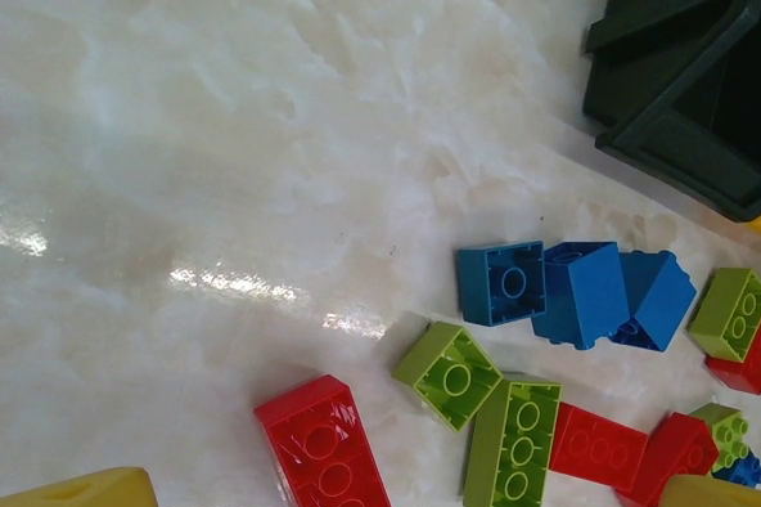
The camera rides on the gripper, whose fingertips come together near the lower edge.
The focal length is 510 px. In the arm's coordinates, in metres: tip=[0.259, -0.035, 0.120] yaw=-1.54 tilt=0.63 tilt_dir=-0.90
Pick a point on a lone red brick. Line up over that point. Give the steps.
Lone red brick: pixel (332, 470)
Where the gripper would land: (258, 381)
Error right in the picture ≈ 0.020 m
Error up in the picture ≈ -0.031 m
Picture right, in the arm's axes = (cos(yaw), sin(yaw)) = (cos(-1.54), sin(-1.54)) = (0.031, -1.000)
Picture up, in the arm's axes = (-sin(yaw), cos(yaw)) = (1.000, 0.031)
Move = error right × picture right + error up × picture up = 0.020 × (0.031, -1.000) + (-0.031) × (1.000, 0.031) = (-0.030, -0.021) m
Goal = tip + move = (0.259, -0.035) + (-0.030, -0.021) = (0.229, -0.056) m
Length of the move = √((-0.030)² + (-0.021)²) = 0.037 m
Lined up to begin with (within 0.02 m)? 0.037 ≥ 0.02, so no
